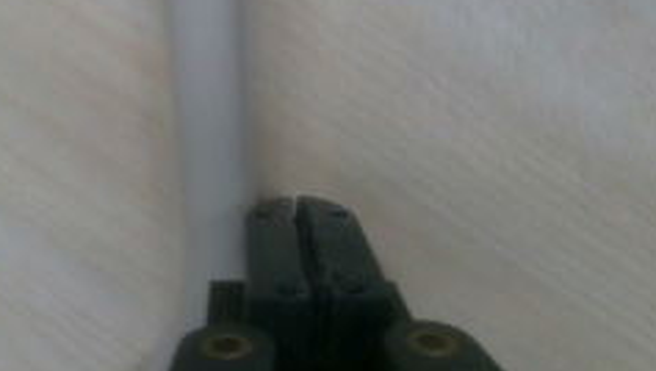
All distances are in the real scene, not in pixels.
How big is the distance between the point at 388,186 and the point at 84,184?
0.213ft

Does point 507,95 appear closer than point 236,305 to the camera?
No

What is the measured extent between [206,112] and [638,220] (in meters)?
0.09

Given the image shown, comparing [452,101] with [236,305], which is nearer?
[236,305]

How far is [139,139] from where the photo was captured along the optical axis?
124mm

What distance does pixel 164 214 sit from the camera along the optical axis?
12.6cm

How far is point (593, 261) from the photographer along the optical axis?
0.14m

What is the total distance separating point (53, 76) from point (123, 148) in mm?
21

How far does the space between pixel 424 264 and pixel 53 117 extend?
0.279ft

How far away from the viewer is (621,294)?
137 mm

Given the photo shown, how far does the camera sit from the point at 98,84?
121 mm

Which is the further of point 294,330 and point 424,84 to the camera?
point 424,84

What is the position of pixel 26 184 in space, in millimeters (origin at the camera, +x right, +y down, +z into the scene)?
(-66, 0, 123)

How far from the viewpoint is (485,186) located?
131 mm

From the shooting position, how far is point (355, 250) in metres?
0.09

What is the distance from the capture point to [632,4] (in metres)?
0.13

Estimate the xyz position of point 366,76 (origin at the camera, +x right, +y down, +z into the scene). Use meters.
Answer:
(0.007, -0.022, 0.126)

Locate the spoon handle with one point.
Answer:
(206, 81)
